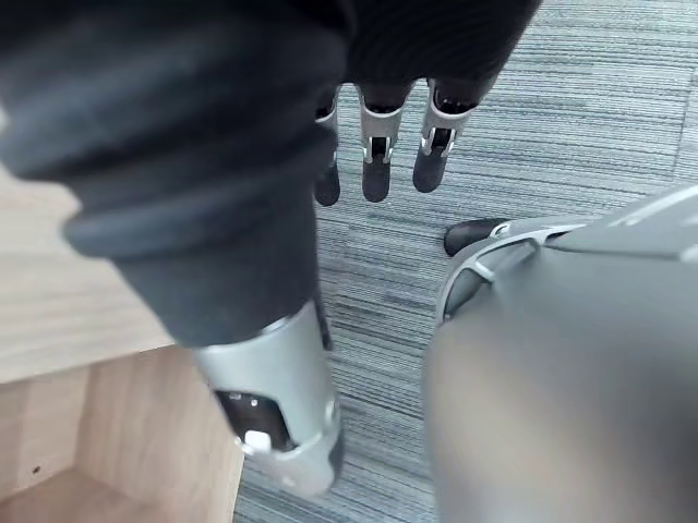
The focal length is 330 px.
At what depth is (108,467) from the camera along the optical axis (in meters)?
0.662

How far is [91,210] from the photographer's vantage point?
0.045 meters

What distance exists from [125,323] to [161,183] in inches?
13.49

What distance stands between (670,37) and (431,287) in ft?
1.678

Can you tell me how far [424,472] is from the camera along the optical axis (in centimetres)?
56.6

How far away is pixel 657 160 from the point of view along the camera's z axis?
1.576ft

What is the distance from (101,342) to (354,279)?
39.4 cm

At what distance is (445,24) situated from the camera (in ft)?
0.183

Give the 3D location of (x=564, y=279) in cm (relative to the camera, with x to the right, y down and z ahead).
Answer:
(9.6, 0.3, 14.0)

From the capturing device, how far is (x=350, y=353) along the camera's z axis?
0.608m

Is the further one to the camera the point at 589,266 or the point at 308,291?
the point at 589,266

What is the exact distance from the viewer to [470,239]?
52.8cm

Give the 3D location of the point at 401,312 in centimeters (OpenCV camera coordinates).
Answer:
(11.1, 6.8, 58.3)

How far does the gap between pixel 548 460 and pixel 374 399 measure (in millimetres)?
524

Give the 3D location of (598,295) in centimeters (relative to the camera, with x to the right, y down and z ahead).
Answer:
(9.4, 0.8, 12.0)

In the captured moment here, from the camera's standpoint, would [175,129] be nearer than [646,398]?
Yes

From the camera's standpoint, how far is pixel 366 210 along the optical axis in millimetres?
603

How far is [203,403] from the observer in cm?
60.7

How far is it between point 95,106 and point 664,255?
159 mm

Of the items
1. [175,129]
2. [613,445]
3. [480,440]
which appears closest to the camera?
[175,129]

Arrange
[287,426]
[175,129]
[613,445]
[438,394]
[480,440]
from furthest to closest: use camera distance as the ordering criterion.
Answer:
[438,394] > [480,440] > [613,445] > [287,426] > [175,129]

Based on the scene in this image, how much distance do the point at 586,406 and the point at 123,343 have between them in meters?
0.365

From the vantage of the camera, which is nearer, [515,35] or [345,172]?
[515,35]
